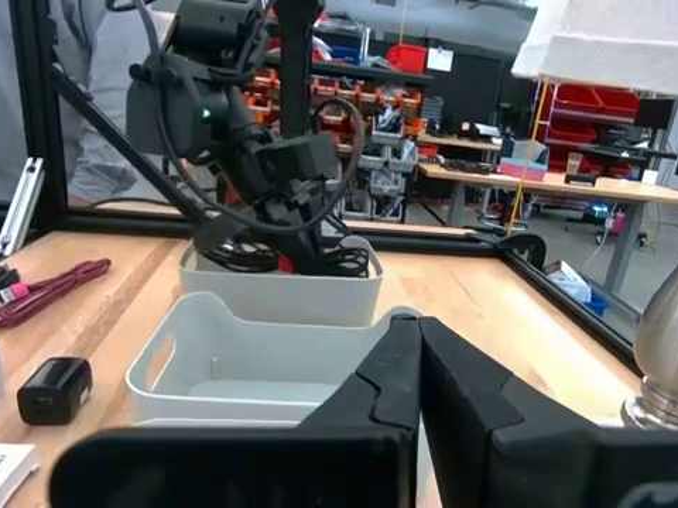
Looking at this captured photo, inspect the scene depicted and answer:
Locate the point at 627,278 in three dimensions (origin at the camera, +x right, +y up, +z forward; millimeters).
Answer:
(1878, -160, 2840)

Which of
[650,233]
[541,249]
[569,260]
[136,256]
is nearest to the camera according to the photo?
[136,256]

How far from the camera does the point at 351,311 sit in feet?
1.377

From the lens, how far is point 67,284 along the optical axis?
509 mm

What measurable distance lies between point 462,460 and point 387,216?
2197mm

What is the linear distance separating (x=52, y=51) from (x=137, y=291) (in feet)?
1.104

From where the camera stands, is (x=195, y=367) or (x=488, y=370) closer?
(x=488, y=370)

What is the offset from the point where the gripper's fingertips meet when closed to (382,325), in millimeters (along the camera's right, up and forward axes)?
(18, -39, 266)

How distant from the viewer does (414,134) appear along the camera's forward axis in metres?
2.101

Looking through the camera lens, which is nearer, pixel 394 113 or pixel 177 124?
pixel 177 124

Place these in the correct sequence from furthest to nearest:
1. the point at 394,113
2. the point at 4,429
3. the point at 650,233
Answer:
the point at 650,233 > the point at 394,113 > the point at 4,429

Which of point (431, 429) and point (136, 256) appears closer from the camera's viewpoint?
point (431, 429)

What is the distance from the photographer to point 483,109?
3.607 meters

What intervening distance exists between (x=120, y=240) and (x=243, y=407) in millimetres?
517

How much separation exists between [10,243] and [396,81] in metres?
1.760

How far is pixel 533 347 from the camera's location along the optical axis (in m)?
0.486

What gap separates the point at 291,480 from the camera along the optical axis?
3.5 centimetres

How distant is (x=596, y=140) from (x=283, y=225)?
3.918 meters

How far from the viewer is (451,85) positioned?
3.543 meters

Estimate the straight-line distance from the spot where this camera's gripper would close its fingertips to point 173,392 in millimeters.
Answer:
275

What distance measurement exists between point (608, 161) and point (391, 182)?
222.5 centimetres

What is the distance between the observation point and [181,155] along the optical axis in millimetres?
391

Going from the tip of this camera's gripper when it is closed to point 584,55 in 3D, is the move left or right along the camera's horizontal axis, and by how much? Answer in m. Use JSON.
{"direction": "right", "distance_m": 0.072}

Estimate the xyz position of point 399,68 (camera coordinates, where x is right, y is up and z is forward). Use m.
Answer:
(0.283, 0.865, 2.120)

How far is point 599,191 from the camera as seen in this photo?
87.47 inches

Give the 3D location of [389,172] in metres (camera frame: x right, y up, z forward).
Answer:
(0.239, 0.381, 2.146)

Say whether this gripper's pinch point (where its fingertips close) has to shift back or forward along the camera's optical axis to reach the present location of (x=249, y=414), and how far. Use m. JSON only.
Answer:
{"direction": "forward", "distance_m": 0.129}
